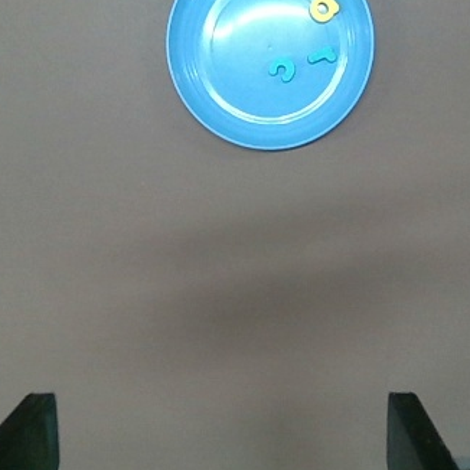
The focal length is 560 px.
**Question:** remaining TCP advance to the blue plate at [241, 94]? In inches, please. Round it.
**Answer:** Approximately 16 in.

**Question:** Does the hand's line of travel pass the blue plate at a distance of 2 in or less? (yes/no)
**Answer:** No

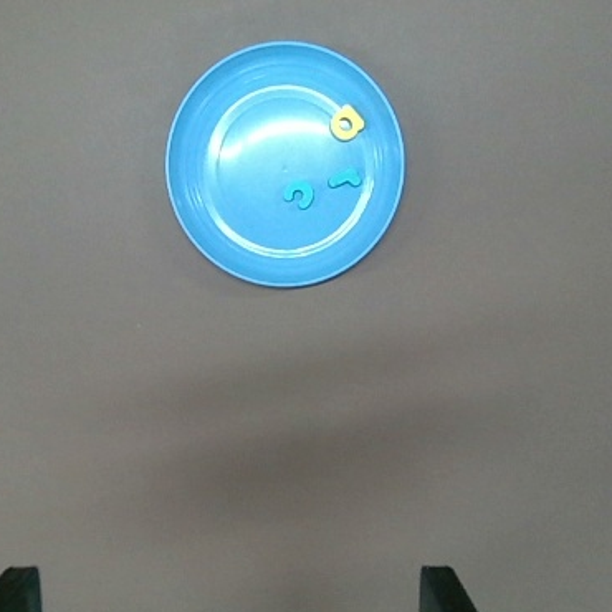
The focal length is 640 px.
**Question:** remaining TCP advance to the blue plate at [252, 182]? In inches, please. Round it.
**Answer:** Approximately 16 in.

